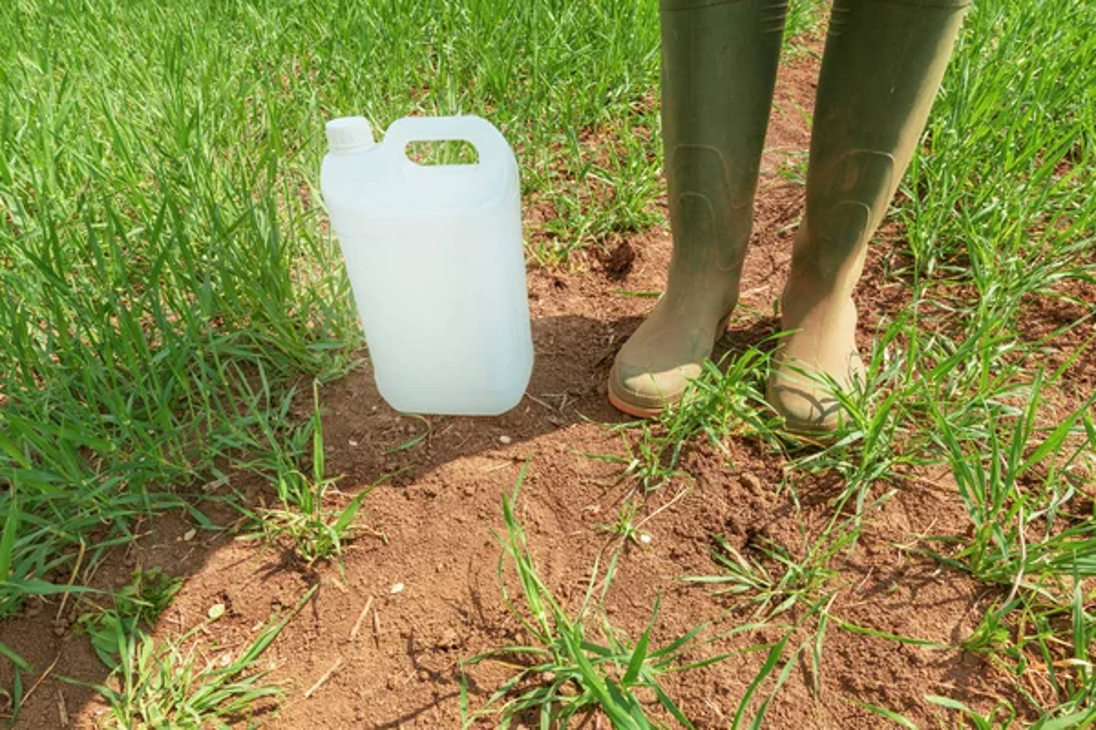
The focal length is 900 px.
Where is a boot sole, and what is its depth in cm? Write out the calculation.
Location: (651, 409)
Opposite edges: (618, 409), (731, 312)
Apparent size = √((731 − 618)² + (409 − 312)²) = 149 px
Real size ≈ 15.6 cm
Depth = focal length × real size ÷ apparent size = 900 × 15.6 ÷ 149 = 94.2 cm
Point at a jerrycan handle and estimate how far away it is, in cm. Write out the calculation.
Location: (452, 132)
Opposite edges: (384, 134), (512, 152)
Apparent size = √((512 − 384)² + (152 − 134)²) = 129 px
Real size ≈ 11.7 cm
Depth = focal length × real size ÷ apparent size = 900 × 11.7 ÷ 129 = 81.6 cm
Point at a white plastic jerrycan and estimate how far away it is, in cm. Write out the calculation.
Location: (433, 263)
Opposite edges: (393, 125), (477, 413)
Apparent size = √((477 − 393)² + (413 − 125)²) = 300 px
Real size ≈ 28.7 cm
Depth = focal length × real size ÷ apparent size = 900 × 28.7 ÷ 300 = 86.1 cm
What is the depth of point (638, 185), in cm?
122.4
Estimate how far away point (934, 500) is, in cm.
84.5
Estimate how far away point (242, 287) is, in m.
0.964
